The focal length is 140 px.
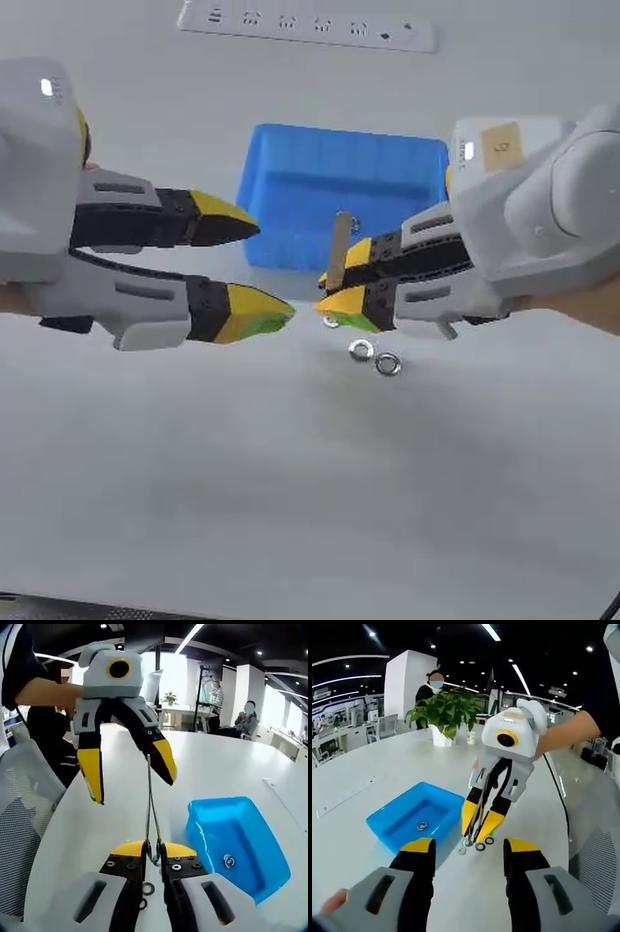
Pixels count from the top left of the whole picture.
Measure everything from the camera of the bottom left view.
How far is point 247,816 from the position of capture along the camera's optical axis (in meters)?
0.190

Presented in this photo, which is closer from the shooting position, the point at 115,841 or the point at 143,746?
the point at 143,746

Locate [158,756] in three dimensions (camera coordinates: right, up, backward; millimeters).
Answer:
(5, 23, -145)

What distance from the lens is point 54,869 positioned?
12.3 centimetres

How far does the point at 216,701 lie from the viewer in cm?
175.1

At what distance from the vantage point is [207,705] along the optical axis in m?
1.562

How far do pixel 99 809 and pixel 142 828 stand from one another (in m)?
0.091

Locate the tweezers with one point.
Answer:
(151, 811)

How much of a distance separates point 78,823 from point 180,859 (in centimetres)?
19.8

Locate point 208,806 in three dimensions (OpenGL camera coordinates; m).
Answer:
(0.084, -0.043, -0.193)

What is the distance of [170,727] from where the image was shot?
3091mm

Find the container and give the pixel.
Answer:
(257,877)

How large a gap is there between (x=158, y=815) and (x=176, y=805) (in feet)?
0.148

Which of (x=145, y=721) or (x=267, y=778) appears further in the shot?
(x=267, y=778)

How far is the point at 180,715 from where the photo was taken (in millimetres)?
2626

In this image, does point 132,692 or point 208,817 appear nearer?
point 132,692

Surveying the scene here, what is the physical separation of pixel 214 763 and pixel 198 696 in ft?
5.166

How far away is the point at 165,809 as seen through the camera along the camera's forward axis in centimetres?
24.4

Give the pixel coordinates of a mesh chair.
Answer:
(6,816)

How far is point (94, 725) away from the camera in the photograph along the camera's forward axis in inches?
4.80
